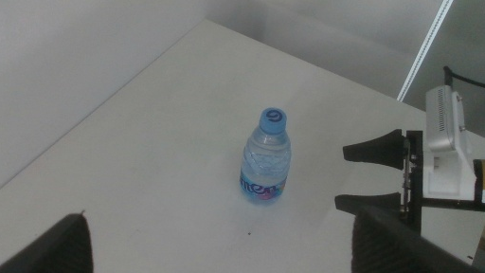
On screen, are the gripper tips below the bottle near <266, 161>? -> Yes.
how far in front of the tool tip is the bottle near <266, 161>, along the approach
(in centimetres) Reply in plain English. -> The along-axis distance from the fingertips to the bottle near <266, 161> works out to 39.2 centimetres.
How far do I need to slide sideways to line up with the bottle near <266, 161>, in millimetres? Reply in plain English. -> Seen from the wrist camera, the bottle near <266, 161> is offset from the fingertips by 73 millimetres right.
